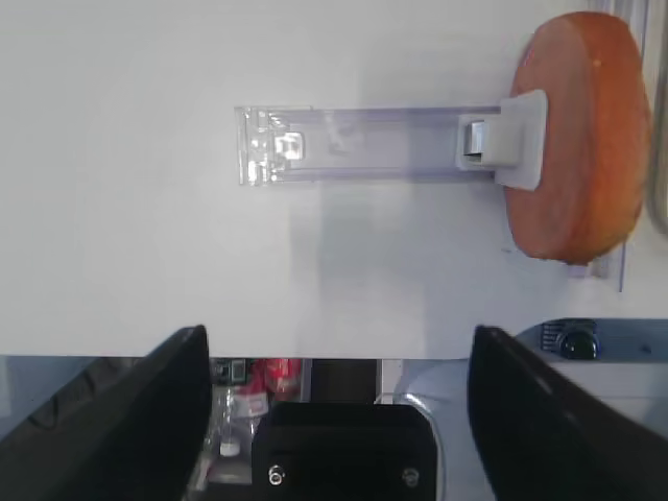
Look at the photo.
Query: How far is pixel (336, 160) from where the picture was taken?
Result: The distance from the camera to pixel (336, 160) is 25.7 cm.
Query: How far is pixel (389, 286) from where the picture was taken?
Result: The distance from the camera to pixel (389, 286) is 26.8 cm.
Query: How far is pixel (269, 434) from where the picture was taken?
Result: The distance from the camera to pixel (269, 434) is 27.5 cm.
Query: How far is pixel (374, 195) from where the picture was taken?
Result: The distance from the camera to pixel (374, 195) is 26.0 cm.
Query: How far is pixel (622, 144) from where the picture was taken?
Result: The distance from the camera to pixel (622, 144) is 15.5 cm.
